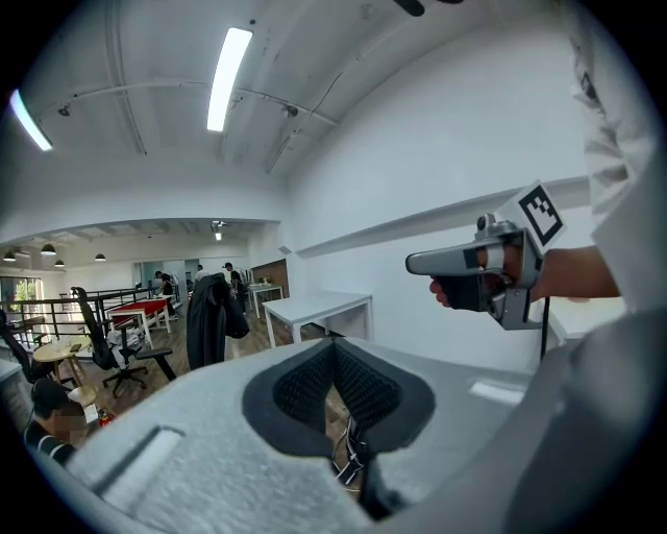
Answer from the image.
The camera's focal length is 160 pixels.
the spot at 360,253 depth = 1.872 meters
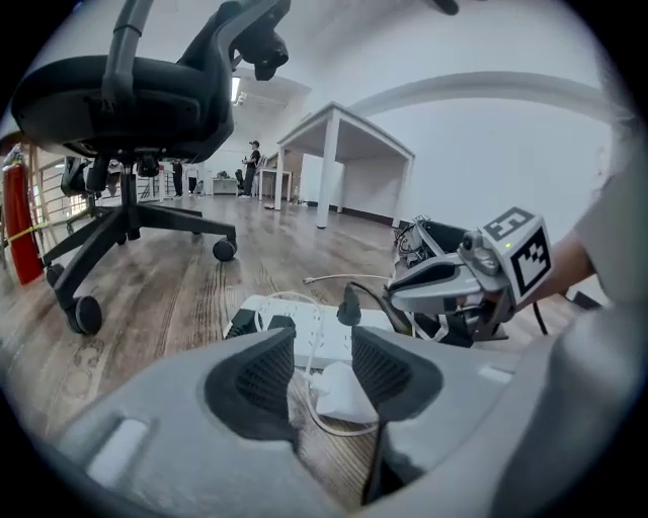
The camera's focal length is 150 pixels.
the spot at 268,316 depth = 0.194 meters
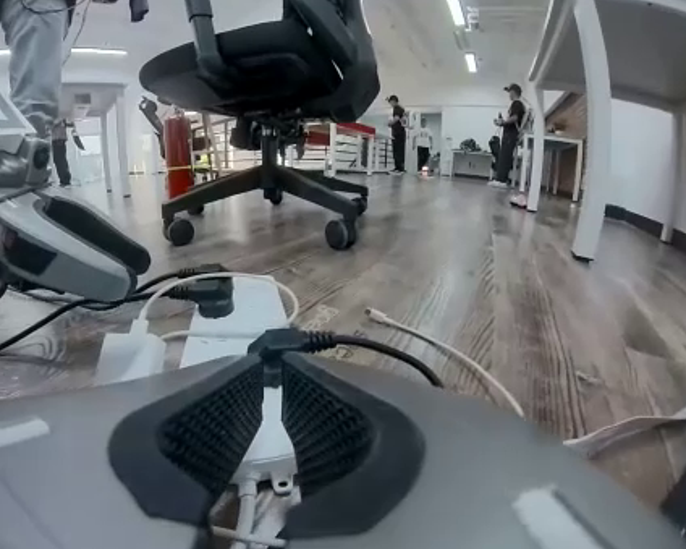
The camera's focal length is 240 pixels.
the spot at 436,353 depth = 0.245 meters
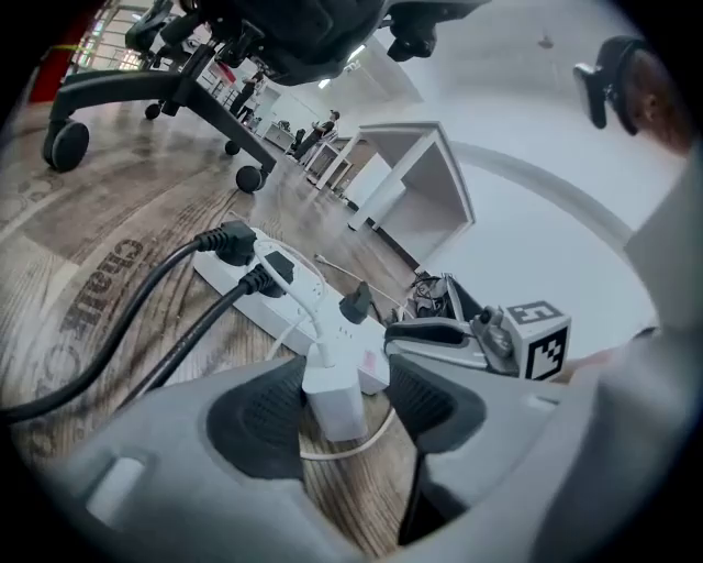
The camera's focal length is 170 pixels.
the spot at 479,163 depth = 1.315 meters
